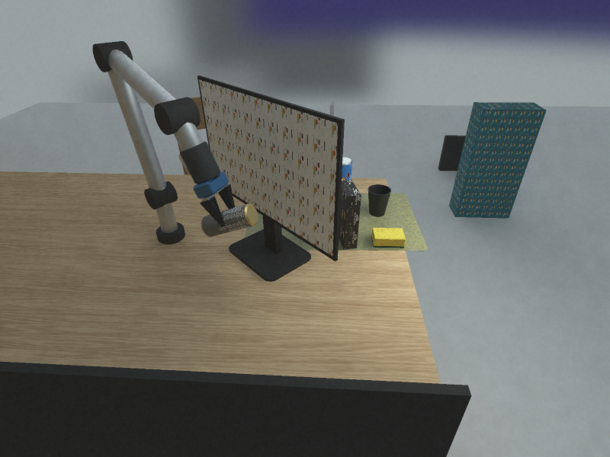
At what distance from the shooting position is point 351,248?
1.139m

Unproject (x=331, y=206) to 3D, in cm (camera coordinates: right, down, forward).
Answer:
(5.8, -4.8, 80.9)

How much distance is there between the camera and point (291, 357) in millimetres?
813

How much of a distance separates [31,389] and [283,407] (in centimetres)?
47.9

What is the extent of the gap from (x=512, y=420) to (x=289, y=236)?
1247 mm

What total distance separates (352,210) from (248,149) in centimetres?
33.6

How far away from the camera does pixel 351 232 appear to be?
1104 millimetres

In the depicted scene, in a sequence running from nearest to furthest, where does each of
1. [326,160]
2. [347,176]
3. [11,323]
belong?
[326,160] → [11,323] → [347,176]

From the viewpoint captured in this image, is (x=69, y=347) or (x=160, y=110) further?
(x=69, y=347)

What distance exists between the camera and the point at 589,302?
6.876ft

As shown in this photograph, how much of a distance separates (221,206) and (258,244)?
0.305 metres

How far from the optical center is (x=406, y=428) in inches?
27.32

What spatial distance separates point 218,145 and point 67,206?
2.313 feet

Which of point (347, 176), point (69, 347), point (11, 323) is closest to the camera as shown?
point (69, 347)

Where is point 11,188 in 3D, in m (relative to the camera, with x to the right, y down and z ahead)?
(-1.192, -0.162, 1.500)

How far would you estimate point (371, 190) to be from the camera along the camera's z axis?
1.293 m

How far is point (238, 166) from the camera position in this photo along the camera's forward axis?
105.0cm

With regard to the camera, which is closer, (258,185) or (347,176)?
(258,185)

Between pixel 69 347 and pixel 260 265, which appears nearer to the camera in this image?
pixel 69 347

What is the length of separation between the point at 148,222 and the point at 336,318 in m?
0.764

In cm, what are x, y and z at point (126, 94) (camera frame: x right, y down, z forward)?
(-46.5, -34.9, 96.6)

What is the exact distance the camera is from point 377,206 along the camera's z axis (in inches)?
49.73

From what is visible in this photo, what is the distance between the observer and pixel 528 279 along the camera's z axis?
7.414ft
